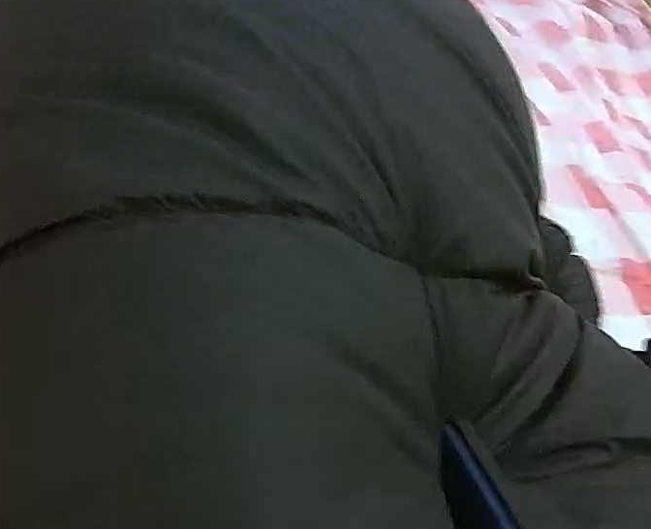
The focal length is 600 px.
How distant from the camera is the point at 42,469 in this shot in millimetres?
72

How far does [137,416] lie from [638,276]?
50.6 cm

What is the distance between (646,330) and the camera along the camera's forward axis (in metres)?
0.44

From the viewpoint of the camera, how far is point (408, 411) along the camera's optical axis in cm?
9.9

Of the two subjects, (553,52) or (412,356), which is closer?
(412,356)

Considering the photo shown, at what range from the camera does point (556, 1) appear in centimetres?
91.0

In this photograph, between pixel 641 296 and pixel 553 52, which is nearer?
pixel 641 296

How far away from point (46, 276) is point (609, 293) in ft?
1.48

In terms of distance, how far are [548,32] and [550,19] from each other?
2.06 inches

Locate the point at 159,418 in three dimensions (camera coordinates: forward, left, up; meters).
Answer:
(0.077, 0.022, -0.021)

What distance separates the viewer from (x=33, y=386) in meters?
0.08

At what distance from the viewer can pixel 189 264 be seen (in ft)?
0.29

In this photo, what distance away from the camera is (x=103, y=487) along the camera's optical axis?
0.07m

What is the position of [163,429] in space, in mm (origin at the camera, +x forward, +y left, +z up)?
(76, 21, -22)

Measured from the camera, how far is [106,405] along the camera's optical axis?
7.8cm

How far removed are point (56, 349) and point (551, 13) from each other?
955 mm

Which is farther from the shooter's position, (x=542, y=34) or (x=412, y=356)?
(x=542, y=34)
